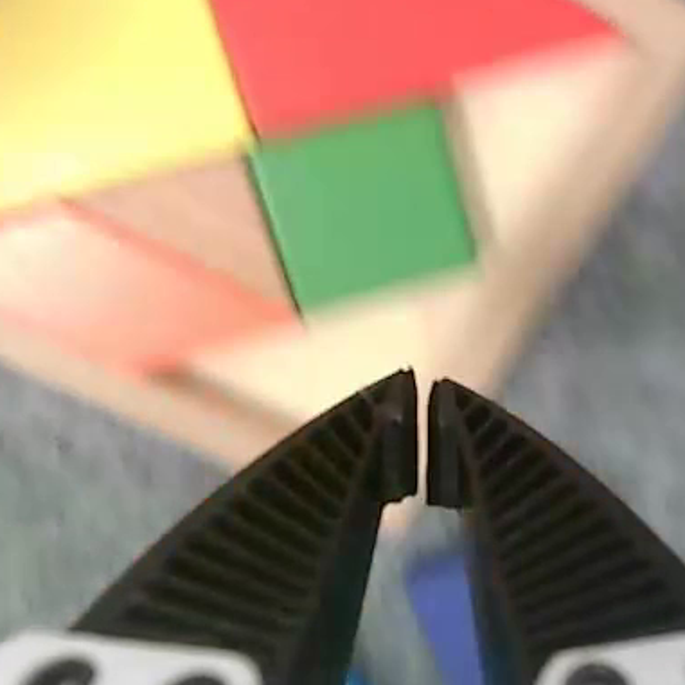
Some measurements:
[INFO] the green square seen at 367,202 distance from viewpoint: 15 cm.
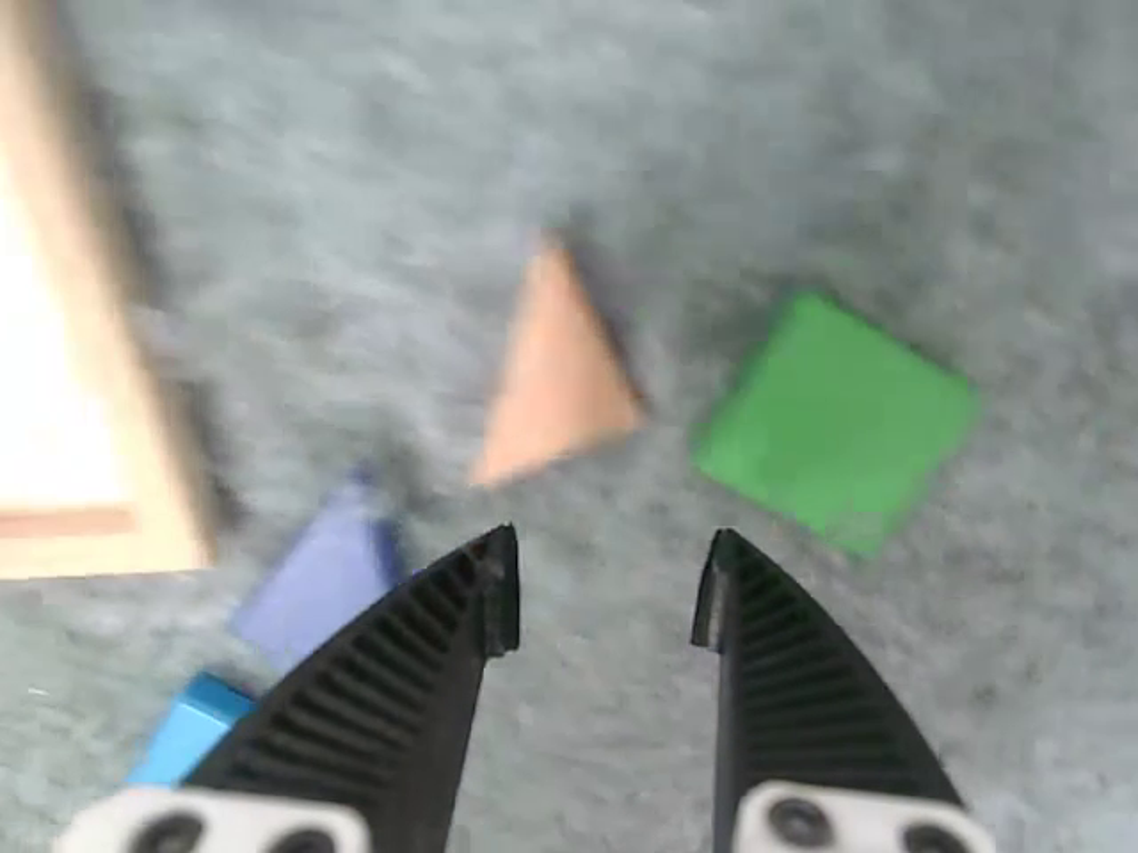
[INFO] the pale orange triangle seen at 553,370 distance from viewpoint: 14 cm.
